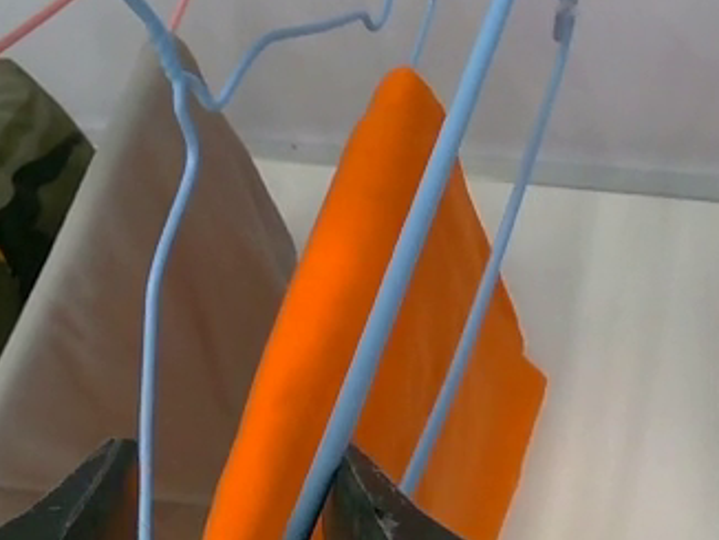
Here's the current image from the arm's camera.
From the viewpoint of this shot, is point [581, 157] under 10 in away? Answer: no
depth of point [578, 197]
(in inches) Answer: 28.4 in
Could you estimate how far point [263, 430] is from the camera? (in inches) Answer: 13.3 in
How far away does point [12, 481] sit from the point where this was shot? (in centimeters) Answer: 37.7 cm
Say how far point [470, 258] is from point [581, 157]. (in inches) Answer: 11.9 in
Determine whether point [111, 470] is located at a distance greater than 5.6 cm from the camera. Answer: yes
